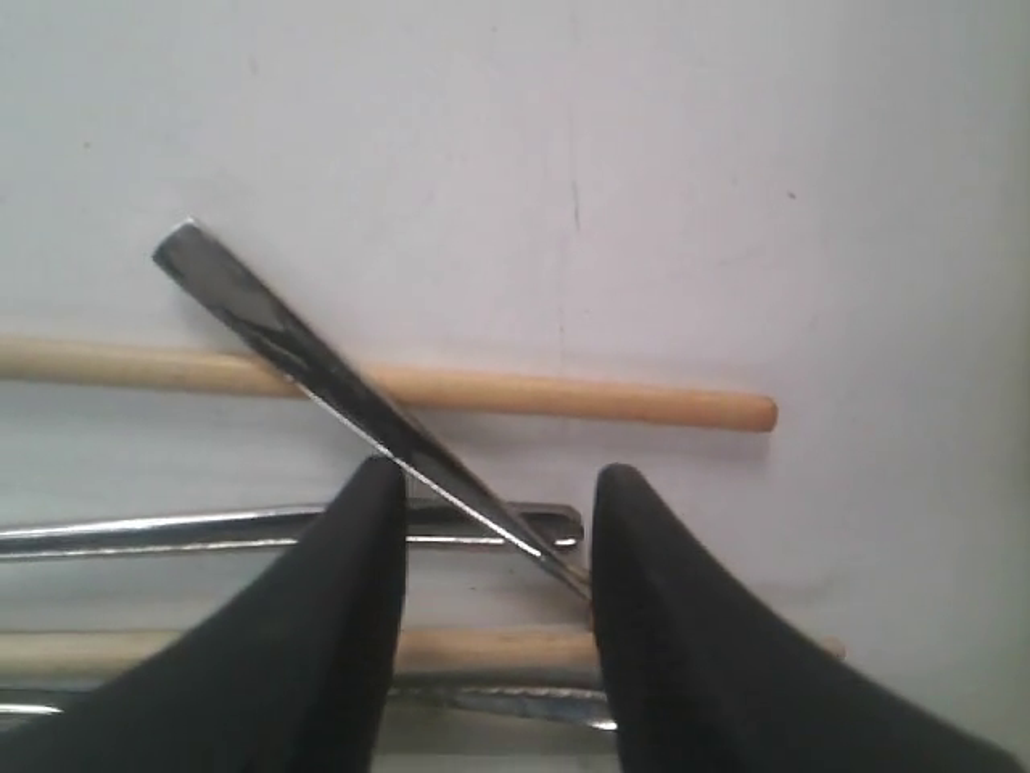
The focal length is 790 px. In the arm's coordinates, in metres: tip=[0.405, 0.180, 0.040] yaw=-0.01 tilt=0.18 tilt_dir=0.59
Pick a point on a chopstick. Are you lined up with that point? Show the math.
Chopstick: pixel (26, 358)
Where the gripper would land: (496, 496)
Error right in the image ~ -0.077 m
Error up in the image ~ 0.027 m
Image right, in the arm's axes = (cos(yaw), sin(yaw)) = (cos(-0.01), sin(-0.01)) = (1.000, -0.010)
Image up, in the arm's axes = (-sin(yaw), cos(yaw)) = (0.010, 1.000)
Move = error right * image right + error up * image up = -0.077 * (1.000, -0.010) + 0.027 * (0.010, 1.000) = (-0.077, 0.028) m
New position = tip + move = (0.405, 0.180) + (-0.077, 0.028) = (0.328, 0.208) m
Length of the move = sqrt((-0.077)**2 + 0.028**2) = 0.082 m
Lined up (within 0.02 m)? 0.082 >= 0.02, so no
